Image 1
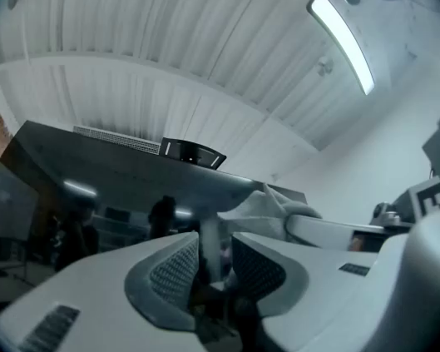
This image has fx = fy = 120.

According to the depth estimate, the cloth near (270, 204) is sixteen centimetres from the camera.
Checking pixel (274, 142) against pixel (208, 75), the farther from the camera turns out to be pixel (274, 142).
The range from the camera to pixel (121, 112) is one hundred thirty-six centimetres.
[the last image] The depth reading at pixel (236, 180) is forty-five centimetres.
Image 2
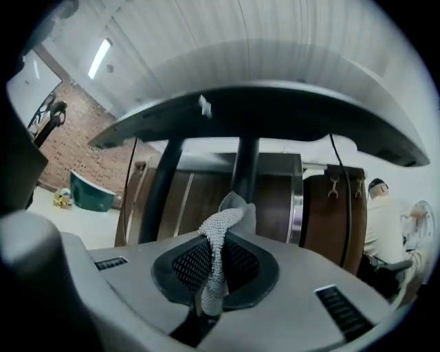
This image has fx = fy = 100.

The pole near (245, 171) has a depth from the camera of twenty centimetres.
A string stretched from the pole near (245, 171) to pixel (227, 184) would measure fifteen centimetres.
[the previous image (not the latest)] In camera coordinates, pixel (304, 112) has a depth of one hundred sixty-three centimetres.
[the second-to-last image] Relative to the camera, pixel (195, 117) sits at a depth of one hundred sixty centimetres.
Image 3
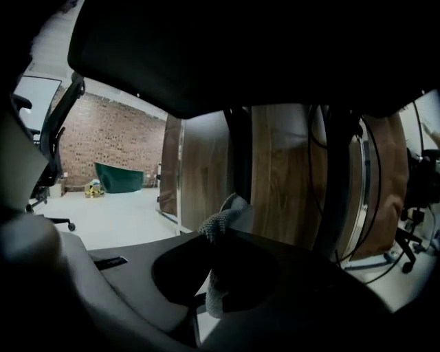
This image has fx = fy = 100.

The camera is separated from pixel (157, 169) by three hundred seventy-two centimetres.
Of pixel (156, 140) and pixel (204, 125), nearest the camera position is pixel (204, 125).
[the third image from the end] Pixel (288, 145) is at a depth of two hundred fourteen centimetres.
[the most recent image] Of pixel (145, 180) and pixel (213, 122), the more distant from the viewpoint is pixel (145, 180).
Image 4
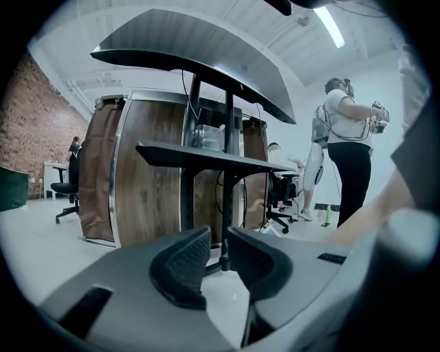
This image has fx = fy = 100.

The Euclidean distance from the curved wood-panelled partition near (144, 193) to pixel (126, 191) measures ten centimetres.
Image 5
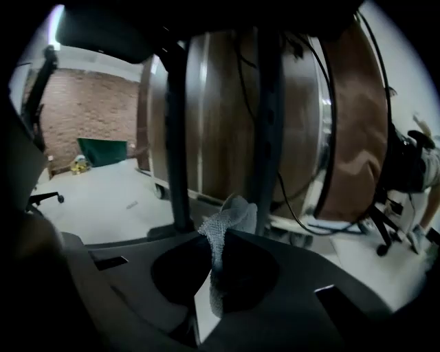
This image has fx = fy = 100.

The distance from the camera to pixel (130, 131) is two hundred seventy-seven centimetres.
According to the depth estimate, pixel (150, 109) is forty-six centimetres from the camera.
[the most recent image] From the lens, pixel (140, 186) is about ninety-five centimetres away.
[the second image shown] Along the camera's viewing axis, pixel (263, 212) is twenty-seven centimetres out.
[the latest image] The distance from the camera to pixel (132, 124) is two hundred seventy-nine centimetres.
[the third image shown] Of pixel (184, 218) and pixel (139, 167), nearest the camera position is pixel (184, 218).
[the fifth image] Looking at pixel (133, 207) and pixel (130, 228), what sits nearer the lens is pixel (130, 228).
